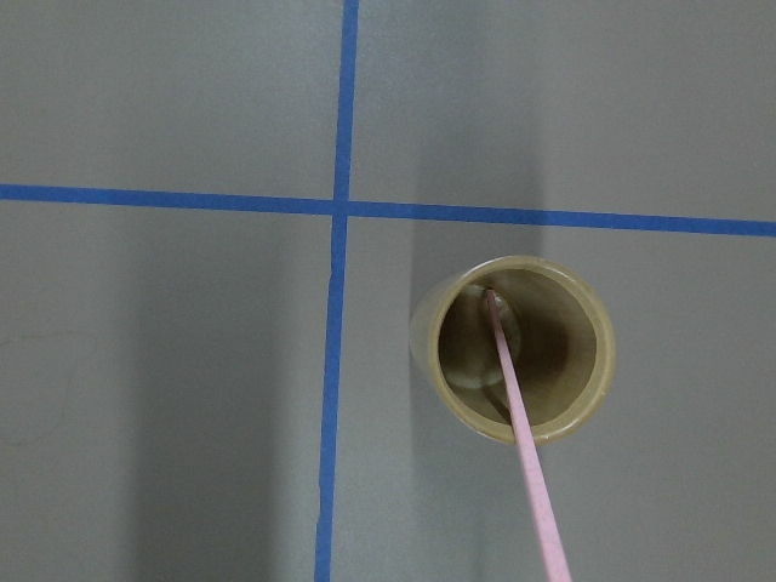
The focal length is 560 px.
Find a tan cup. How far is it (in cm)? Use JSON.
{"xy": [561, 334], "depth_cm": 29.0}
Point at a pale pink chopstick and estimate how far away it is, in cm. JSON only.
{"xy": [546, 526], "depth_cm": 18.4}
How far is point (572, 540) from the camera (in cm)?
36.8
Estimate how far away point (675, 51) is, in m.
0.379
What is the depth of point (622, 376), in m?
0.372
